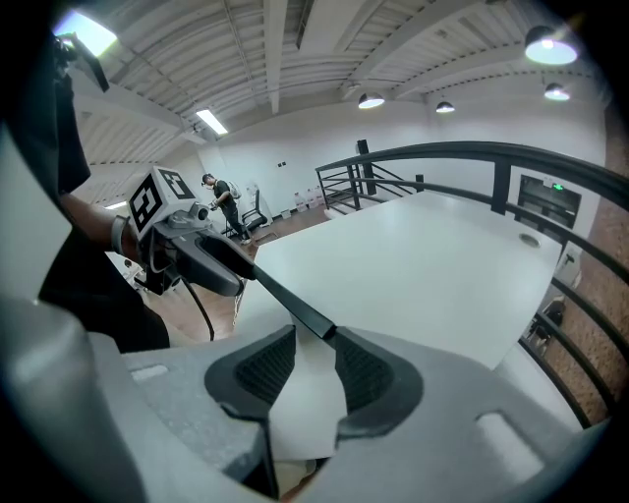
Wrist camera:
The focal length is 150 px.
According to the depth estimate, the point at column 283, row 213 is 12.8 feet from the camera.
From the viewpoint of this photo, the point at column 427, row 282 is 0.7 feet away.
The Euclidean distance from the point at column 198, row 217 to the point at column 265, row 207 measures 12.7 feet.
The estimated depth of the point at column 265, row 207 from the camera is 12.2 feet.
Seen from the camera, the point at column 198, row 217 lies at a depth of 0.6 feet.
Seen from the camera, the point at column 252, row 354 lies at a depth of 0.2 feet.
